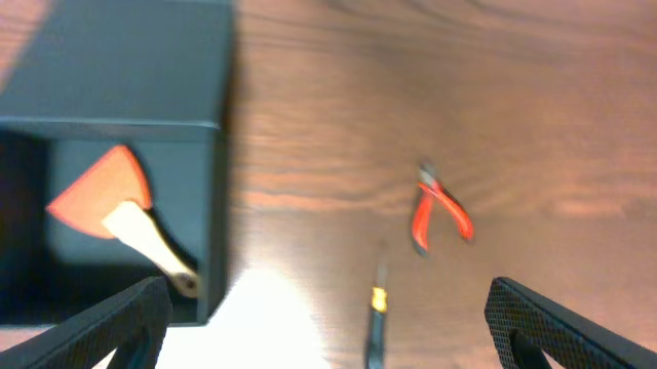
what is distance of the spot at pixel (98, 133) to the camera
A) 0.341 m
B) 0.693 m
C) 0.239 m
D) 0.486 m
A) 0.341 m

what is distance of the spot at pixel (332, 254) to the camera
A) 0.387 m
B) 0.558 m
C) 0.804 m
A) 0.387 m

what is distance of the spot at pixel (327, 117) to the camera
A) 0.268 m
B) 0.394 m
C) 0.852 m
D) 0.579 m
B) 0.394 m

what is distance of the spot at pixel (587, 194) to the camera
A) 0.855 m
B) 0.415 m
B) 0.415 m

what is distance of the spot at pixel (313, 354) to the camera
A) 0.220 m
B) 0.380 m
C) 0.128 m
B) 0.380 m

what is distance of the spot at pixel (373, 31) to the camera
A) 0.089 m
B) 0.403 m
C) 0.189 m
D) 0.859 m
B) 0.403 m

